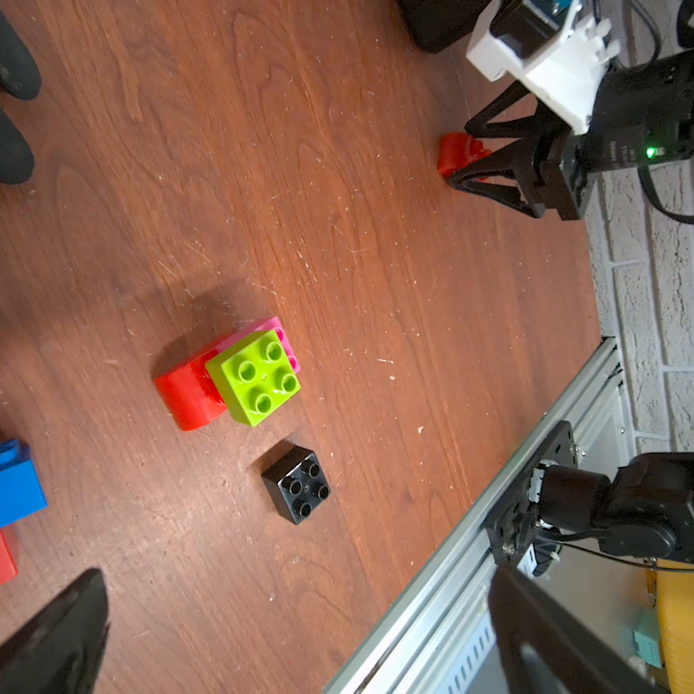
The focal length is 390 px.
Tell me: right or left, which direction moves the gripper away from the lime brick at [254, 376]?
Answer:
Right.
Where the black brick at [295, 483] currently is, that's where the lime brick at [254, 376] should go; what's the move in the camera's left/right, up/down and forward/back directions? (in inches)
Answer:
Right: 0.7 inches, then down: 2.5 inches, then forward: 2.5 inches.
